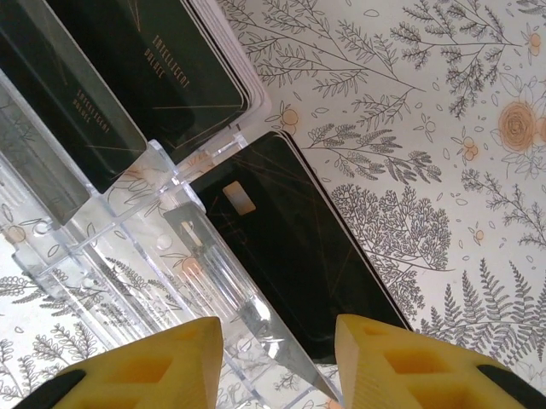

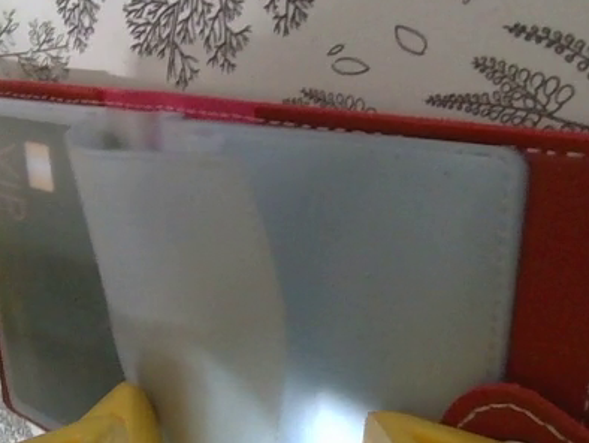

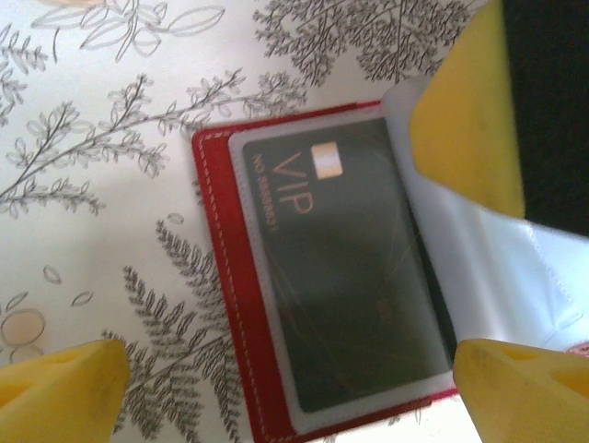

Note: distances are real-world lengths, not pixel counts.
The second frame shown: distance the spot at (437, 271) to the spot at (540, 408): 0.9in.
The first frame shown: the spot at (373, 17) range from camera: 8.7in.
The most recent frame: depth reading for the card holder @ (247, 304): 4.4in.
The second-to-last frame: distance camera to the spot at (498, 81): 3.1in.
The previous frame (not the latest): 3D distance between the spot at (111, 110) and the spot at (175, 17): 0.9in.
